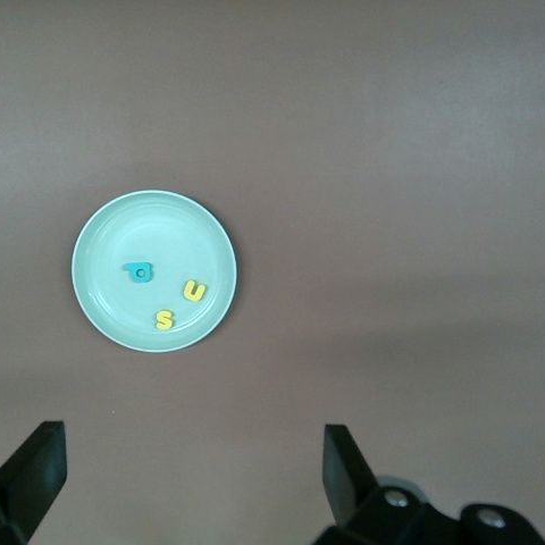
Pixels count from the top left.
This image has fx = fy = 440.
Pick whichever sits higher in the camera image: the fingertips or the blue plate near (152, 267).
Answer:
The blue plate near (152, 267)
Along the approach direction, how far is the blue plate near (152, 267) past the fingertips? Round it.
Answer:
16 in
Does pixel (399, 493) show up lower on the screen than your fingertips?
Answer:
Yes
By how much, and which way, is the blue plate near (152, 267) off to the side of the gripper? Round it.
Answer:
Left by 3 in
